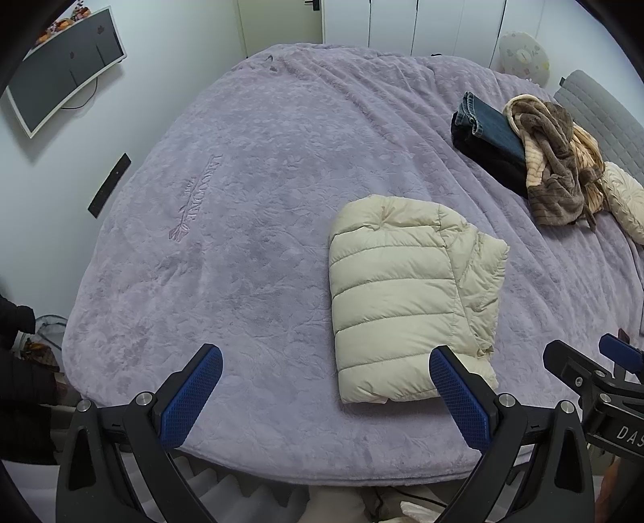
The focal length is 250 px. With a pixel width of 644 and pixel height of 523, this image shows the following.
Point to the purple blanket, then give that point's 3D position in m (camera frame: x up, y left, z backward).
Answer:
[242,225], at (0.090, 0.149, -0.432)

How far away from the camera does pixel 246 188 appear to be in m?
0.473

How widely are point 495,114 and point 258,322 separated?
830 millimetres

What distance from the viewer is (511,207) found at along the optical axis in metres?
0.452

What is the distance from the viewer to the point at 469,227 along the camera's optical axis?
11.76 inches

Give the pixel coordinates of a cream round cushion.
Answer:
[622, 201]

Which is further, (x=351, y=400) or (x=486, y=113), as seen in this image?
(x=486, y=113)

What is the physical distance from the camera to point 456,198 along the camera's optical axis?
46.1cm

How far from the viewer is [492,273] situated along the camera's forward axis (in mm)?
270

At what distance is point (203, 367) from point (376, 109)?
30.64 inches

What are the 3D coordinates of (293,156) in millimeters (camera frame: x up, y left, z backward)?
(268, 67, -515)

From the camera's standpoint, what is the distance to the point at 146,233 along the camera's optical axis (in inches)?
16.76

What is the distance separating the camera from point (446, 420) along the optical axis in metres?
0.274

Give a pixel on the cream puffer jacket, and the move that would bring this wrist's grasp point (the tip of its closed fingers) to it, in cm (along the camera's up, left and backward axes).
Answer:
[407,298], offset (0.8, -9.7, -14.3)

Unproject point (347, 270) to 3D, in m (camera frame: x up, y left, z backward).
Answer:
(0.005, -0.031, -0.312)

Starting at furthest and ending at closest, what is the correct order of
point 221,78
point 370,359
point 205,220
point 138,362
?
point 221,78
point 205,220
point 138,362
point 370,359

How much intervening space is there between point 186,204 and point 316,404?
0.464 meters

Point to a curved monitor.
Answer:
[65, 64]

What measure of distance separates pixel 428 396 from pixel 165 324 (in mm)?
409

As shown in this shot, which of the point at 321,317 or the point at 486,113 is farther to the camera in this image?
the point at 486,113

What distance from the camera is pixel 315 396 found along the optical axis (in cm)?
30.6
